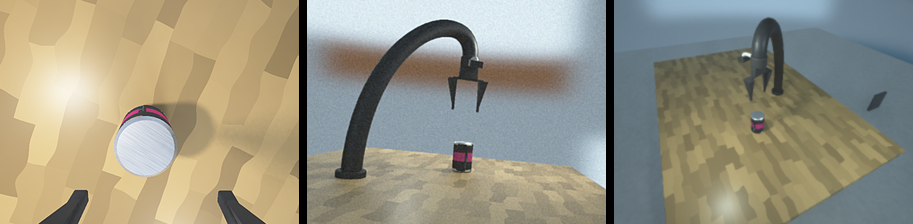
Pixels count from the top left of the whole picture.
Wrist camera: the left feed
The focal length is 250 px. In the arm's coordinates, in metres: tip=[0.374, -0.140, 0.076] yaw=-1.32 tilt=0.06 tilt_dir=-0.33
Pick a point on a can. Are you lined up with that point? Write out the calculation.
Can: at (146, 142)
Spot straight below the gripper: (149, 145)
Offset right in the picture ≈ -0.004 m
Offset up in the picture ≈ 0.004 m
Picture right, in the arm's axes = (cos(yaw), sin(yaw)) = (cos(-1.32), sin(-1.32)) = (0.248, -0.969)
Picture up, in the arm's axes = (-sin(yaw), cos(yaw)) = (0.969, 0.248)
Move = offset right × picture right + offset up × picture up = -0.004 × (0.248, -0.969) + 0.004 × (0.969, 0.248) = (0.003, 0.005) m
Target = tip + move = (0.374, -0.140) + (0.003, 0.005) = (0.377, -0.135) m
Length of the move = √(0.003² + 0.005²) = 0.006 m
Lined up (within 0.02 m)? 0.006 < 0.02, so yes
